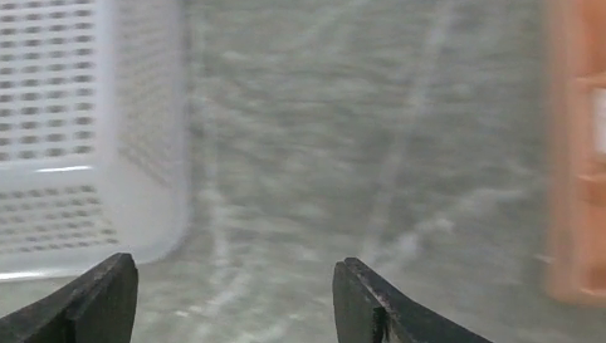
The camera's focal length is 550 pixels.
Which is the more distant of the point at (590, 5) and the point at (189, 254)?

the point at (590, 5)

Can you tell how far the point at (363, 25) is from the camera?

about 18.9 inches

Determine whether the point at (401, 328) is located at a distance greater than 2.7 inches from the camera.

yes

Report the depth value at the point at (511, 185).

about 17.4 inches

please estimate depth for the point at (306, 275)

about 15.8 inches

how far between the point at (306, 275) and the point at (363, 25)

about 8.8 inches

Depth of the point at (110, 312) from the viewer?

about 4.6 inches

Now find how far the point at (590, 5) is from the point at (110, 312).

about 18.2 inches

